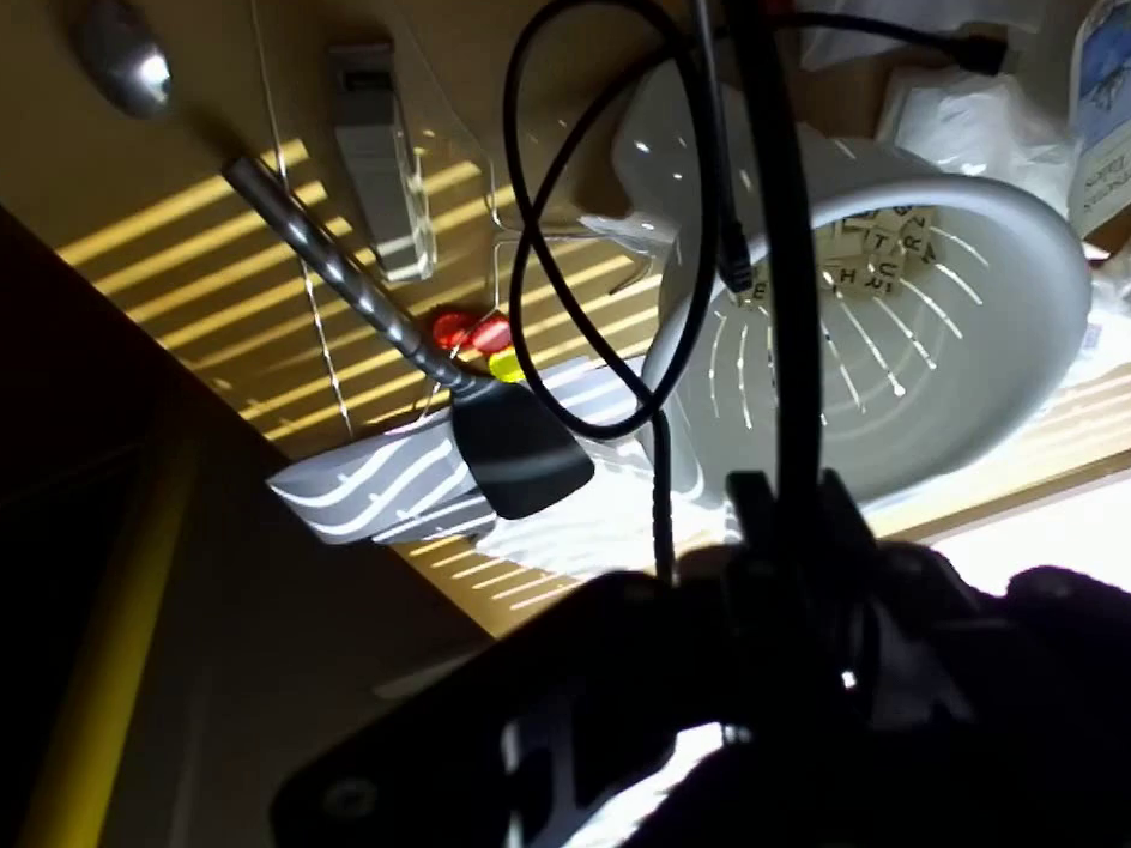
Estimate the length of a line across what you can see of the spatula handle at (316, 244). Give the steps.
Real size ≈ 22.2 cm
Edges: (229, 162), (472, 390)
Size in pixels = √((472 − 229)² + (390 − 162)²) = 333 px
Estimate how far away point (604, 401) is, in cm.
70.4
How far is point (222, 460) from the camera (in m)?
1.449
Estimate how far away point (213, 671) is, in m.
1.170
